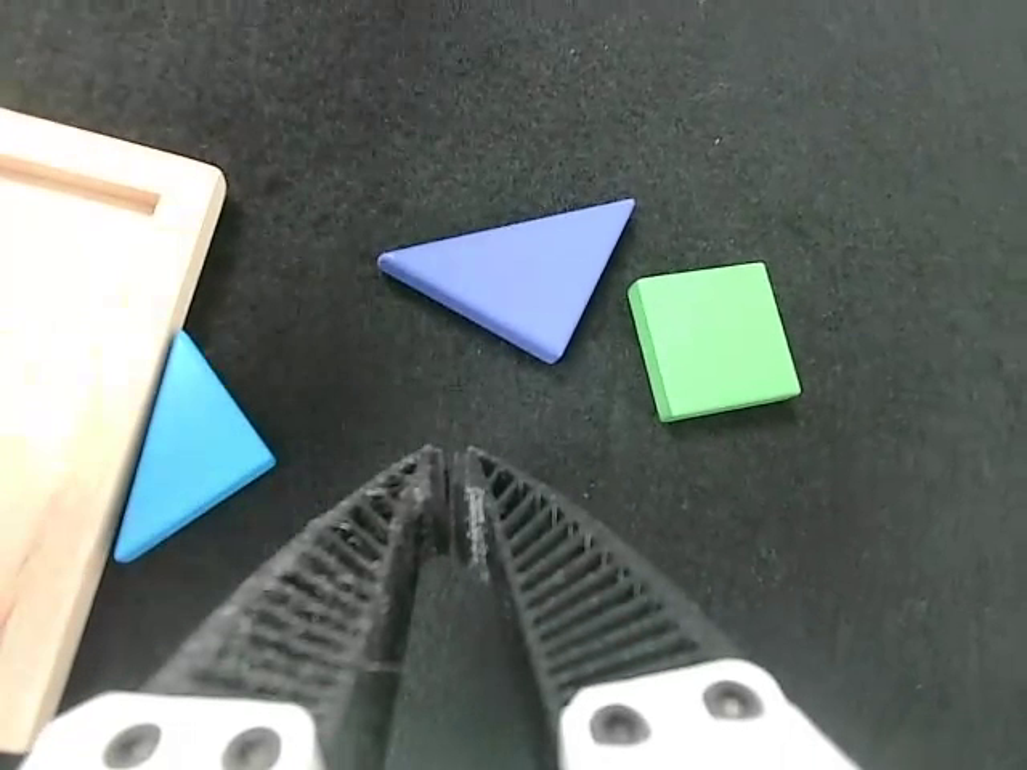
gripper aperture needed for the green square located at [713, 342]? 3.7cm
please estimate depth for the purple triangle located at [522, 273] 17.3cm
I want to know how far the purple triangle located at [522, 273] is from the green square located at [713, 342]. 5.0cm
